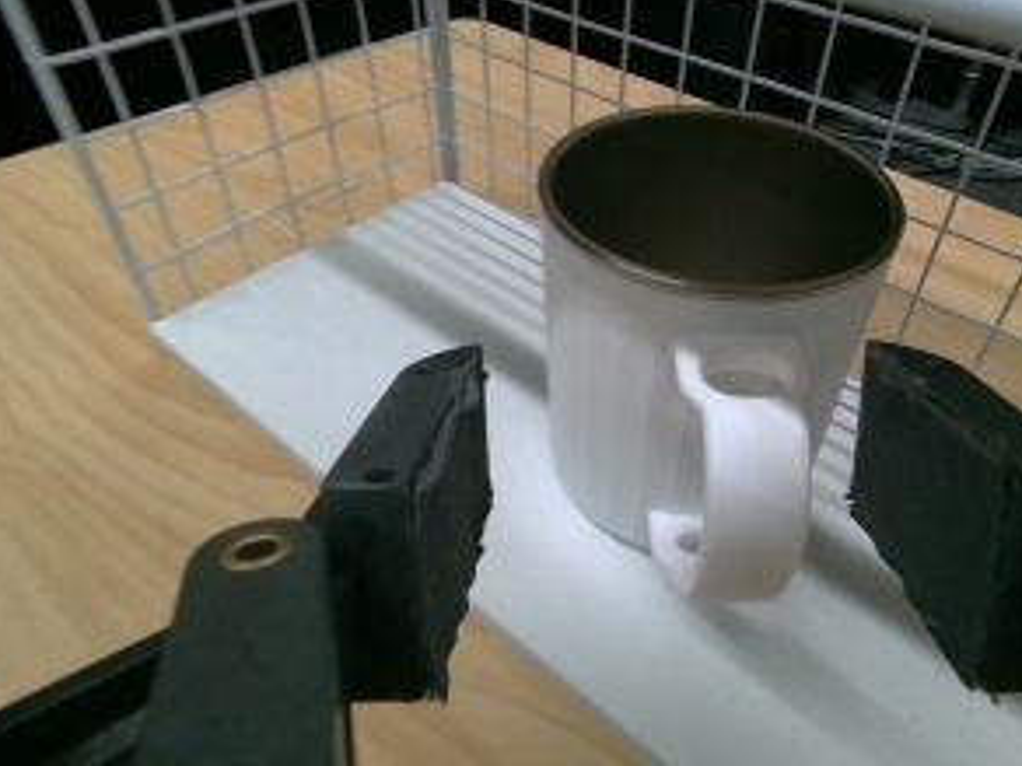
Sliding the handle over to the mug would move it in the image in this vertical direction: up.
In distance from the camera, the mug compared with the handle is farther.
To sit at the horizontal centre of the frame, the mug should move left.
